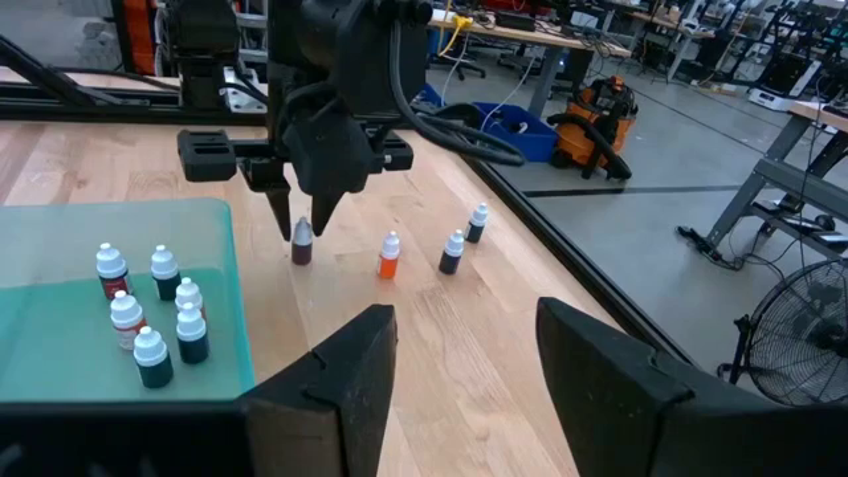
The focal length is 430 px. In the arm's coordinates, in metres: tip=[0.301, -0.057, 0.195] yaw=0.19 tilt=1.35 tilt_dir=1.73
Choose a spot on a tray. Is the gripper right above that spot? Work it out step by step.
Tray: pixel (199, 227)
Where the gripper would land: below the picture
Gap right in the picture ≈ -0.182 m
Gap up in the picture ≈ 0.223 m
Picture right, in the arm's axes = (cos(yaw), sin(yaw)) = (cos(0.19), sin(0.19)) = (0.982, 0.189)
Picture up, in the arm's axes = (-sin(yaw), cos(yaw)) = (-0.189, 0.982)
Move = gap right * picture right + gap up * picture up = -0.182 * (0.982, 0.189) + 0.223 * (-0.189, 0.982) = (-0.221, 0.185) m
New position = tip + move = (0.301, -0.057) + (-0.221, 0.185) = (0.080, 0.128) m
Distance to move = sqrt((-0.221)^2 + 0.185^2) = 0.288 m
Lined up (within 0.02 m)? 0.288 >= 0.02, so no
